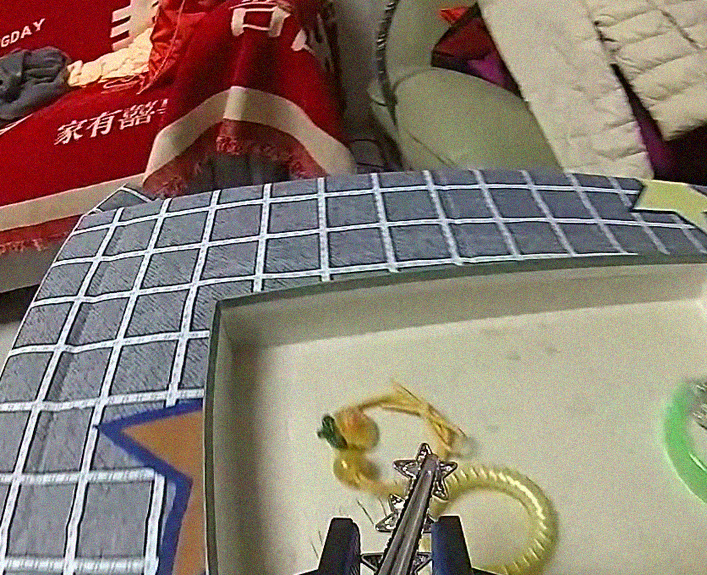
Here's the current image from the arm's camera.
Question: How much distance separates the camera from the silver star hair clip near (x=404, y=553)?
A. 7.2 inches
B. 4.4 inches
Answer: B

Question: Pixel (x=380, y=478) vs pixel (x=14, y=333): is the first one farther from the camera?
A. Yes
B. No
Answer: B

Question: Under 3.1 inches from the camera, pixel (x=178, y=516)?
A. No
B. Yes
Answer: A

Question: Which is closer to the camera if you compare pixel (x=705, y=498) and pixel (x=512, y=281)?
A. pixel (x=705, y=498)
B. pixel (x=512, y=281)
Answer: A

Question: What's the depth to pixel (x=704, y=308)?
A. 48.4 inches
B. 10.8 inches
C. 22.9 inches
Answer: B

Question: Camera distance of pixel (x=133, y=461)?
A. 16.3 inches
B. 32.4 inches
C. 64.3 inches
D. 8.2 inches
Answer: D

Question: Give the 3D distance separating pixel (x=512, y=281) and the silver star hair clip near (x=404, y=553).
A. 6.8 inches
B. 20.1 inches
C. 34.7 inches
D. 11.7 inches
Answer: A

